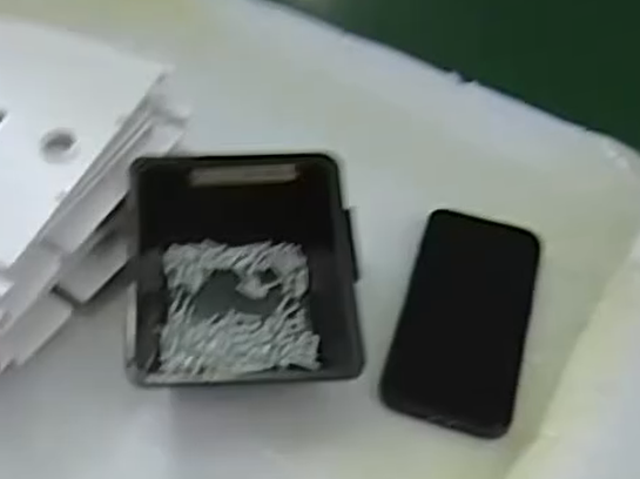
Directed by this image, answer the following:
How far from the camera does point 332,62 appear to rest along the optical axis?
642 mm

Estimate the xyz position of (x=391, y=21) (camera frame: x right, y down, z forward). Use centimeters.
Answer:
(10.8, -33.6, 134.4)

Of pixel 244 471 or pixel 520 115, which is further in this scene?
pixel 520 115

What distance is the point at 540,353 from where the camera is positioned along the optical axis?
0.497 metres

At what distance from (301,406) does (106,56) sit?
27.2 cm

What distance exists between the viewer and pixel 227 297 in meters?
0.501

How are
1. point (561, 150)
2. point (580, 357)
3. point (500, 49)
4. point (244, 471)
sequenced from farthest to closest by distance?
point (500, 49), point (561, 150), point (580, 357), point (244, 471)

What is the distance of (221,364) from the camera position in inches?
18.30

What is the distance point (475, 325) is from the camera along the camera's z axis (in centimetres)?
50.0

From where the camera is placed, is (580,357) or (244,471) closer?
(244,471)

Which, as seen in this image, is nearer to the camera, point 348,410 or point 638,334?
point 348,410

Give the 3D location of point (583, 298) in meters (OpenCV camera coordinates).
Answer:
(0.157, 0.036, 0.526)

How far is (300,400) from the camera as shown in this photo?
462 millimetres

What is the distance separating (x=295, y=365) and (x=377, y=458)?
0.220 feet

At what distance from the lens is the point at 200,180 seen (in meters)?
0.495

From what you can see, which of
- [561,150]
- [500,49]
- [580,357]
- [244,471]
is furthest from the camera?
[500,49]

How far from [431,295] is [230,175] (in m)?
0.138

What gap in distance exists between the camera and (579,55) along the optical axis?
1.229 metres

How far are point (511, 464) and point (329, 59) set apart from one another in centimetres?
33.1

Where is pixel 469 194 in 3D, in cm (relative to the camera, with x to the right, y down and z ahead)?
(9.7, -2.9, 56.8)

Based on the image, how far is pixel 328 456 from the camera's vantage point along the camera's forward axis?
1.467 feet

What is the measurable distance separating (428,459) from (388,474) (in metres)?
0.023

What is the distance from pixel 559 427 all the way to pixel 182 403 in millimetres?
204
